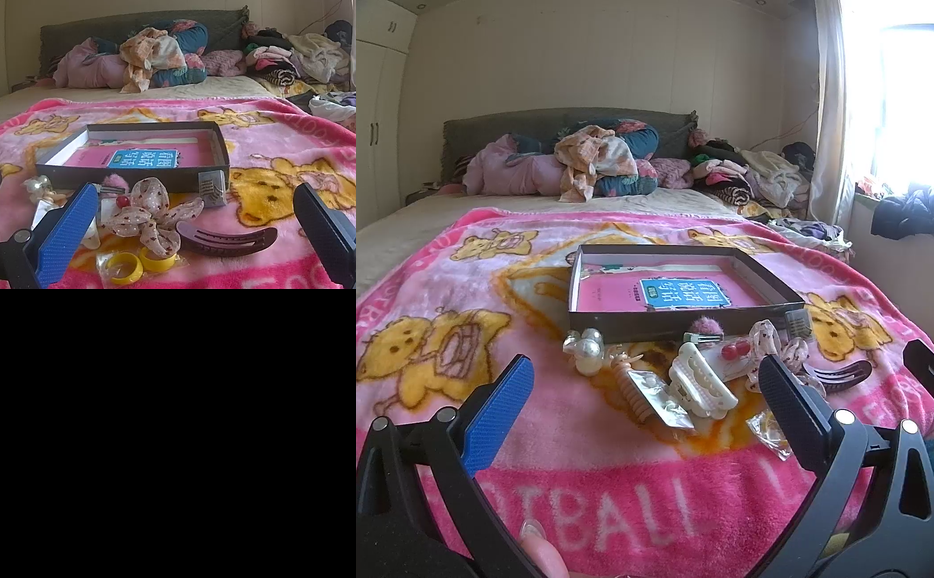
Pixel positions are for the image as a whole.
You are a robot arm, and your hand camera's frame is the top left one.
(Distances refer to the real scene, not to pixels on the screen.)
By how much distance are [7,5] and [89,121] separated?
2.899 metres

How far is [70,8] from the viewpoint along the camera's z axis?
2155 mm

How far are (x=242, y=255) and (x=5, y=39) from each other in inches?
132.73

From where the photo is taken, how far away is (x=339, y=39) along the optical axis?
1591mm

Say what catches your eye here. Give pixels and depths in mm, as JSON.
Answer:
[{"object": "dotted fabric bow", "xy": [155, 218], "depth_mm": 262}, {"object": "dark maroon hair clip", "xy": [226, 239], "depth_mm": 232}]

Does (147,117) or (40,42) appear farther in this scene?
(40,42)

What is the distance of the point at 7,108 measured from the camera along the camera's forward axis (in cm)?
109.4

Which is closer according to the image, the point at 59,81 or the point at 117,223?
the point at 117,223

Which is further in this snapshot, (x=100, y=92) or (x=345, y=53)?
(x=345, y=53)

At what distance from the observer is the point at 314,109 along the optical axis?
52.79 inches

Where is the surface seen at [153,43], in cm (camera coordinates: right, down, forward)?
(-15.2, -59.3, 133.7)

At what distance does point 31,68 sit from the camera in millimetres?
2397

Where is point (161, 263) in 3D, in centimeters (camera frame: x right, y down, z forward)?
(-1.7, 11.2, 20.7)

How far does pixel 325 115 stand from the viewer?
125.3cm

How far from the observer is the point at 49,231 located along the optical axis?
0.077 m

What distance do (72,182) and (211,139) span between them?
0.991 feet

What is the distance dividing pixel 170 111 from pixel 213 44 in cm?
151.2

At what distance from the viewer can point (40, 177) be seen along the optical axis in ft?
1.054
